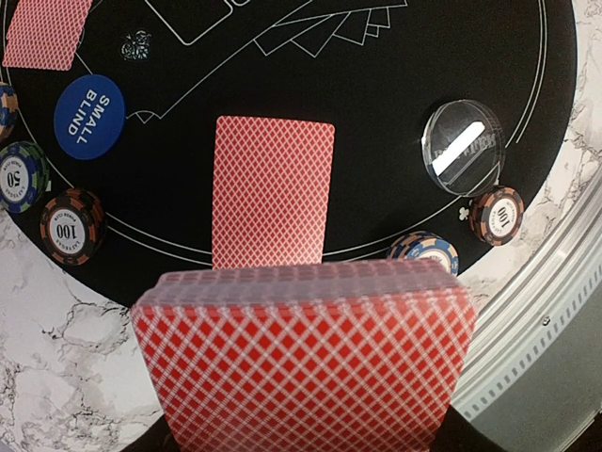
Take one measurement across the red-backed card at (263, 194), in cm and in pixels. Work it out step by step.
Actual size ≈ 6.2 cm
Endpoints: (213, 191), (327, 198)
Size in pixels = √((327 − 213)² + (198 − 191)²) = 114 px
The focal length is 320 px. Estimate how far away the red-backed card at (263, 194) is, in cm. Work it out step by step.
Distance = focal length × actual size / size in pixels = 320 × 6.2 / 114 = 17.4 cm
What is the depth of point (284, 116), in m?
0.161
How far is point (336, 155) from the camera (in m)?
0.170
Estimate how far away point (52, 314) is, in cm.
17.1
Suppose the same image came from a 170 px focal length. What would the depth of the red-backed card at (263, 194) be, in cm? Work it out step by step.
Distance = focal length × actual size / size in pixels = 170 × 6.2 / 114 = 9.2 cm
